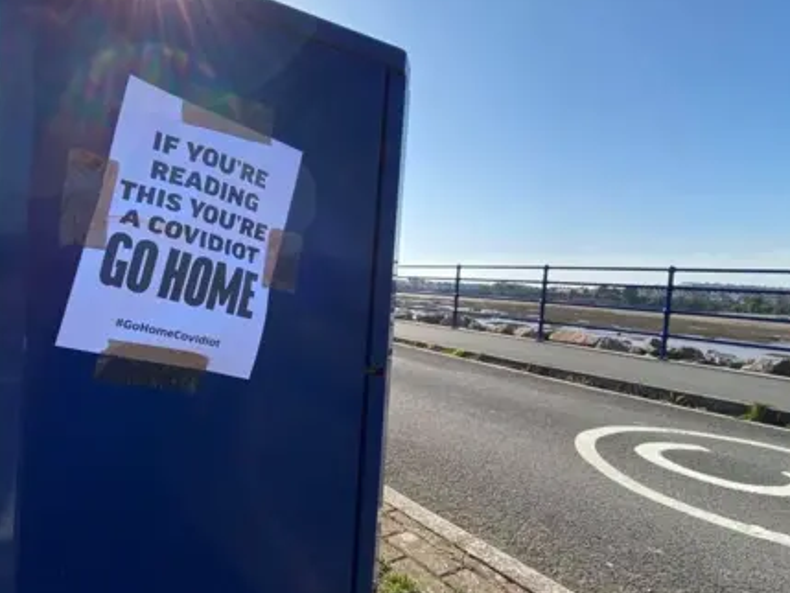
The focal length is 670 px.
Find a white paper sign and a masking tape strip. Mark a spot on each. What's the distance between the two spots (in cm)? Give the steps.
White paper sign: at (183, 240), depth ≈ 72.4 cm
Masking tape strip: at (80, 194), depth ≈ 66.3 cm
Offset across the image ≈ 9.7 cm
Depth offset = 72.4 − 66.3 = 6.1 cm
Straight-line distance = √(offset across the image² + depth offset²) = √(9.7² + 6.1²) = 11.5 cm
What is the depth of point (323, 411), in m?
0.820
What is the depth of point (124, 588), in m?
0.722
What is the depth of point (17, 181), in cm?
63.6
